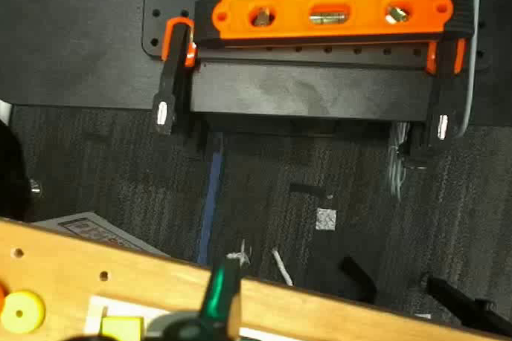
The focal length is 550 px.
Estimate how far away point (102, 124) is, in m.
1.414
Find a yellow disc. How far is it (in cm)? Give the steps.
Pixel: (24, 310)
Opposite edges: (1, 312), (44, 312)
Apparent size = 44 - 1 = 43 px
Real size ~ 3.8 cm
Distance from the camera = focal length * real size / apparent size = 550 * 3.8 / 43 = 48.6 cm
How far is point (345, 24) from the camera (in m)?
0.447
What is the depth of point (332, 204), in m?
1.357
